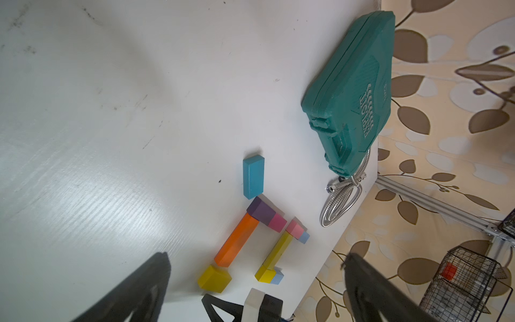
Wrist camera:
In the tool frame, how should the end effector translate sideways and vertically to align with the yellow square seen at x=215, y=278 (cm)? left 6.8 centimeters and down 20.5 centimeters
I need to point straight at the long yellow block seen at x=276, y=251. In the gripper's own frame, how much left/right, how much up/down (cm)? right 4.6 centimeters and down 26.8 centimeters
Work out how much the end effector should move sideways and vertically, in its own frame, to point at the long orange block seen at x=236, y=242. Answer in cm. left 3.3 centimeters and down 15.7 centimeters
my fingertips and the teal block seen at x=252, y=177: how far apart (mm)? 167 millimeters
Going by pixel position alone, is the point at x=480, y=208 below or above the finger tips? above
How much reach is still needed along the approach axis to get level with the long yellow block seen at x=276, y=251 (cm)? 21.3 centimeters
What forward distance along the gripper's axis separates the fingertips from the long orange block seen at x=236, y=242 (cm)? 14.4 centimeters
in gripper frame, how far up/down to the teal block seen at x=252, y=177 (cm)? down 5.1 centimeters
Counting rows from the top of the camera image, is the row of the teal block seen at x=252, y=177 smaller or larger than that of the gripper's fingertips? smaller
